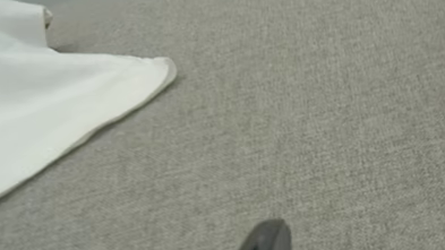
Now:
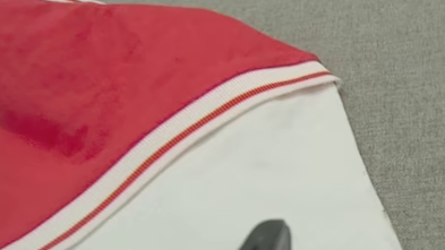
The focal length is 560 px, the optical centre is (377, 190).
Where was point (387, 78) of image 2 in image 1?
[157, 183]
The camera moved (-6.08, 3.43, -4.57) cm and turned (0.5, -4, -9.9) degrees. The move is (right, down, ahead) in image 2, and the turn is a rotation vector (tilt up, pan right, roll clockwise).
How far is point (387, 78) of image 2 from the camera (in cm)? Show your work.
In image 1: (157, 183)
Lens distortion: small
Without the rotation = (157, 183) rotated by (-0.5, 4, 9.9) degrees = (205, 154)
Parallax in x = 205 - 387 = -182 px
Pixels from centre = 205 - 377 = -172 px
Depth = (focal length * move right - pixels from centre * move ahead) / parallax = (560 * (-6.08) - (-172) * (-4.57)) / (-182) = (-3404.8 - 786.04) / (-182) = -4190.84 / (-182) = 23.0 cm
